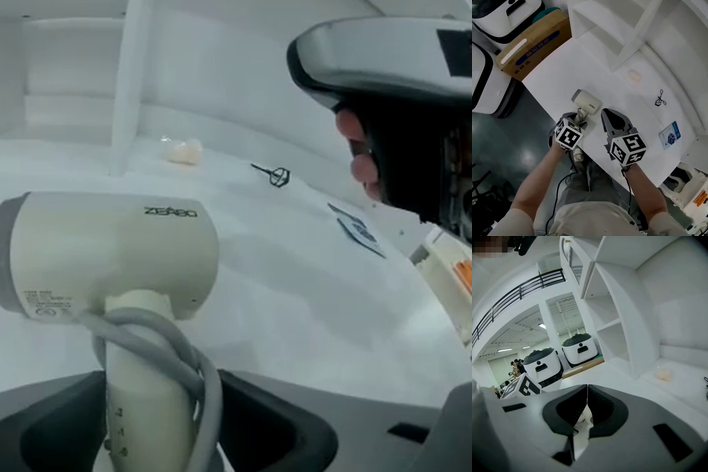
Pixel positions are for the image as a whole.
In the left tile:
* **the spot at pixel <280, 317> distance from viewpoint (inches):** 8
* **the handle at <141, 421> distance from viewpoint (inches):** 2
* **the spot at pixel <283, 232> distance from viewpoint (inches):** 13
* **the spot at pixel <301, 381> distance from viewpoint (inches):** 6
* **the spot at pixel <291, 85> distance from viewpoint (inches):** 19
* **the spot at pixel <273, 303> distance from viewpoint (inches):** 9
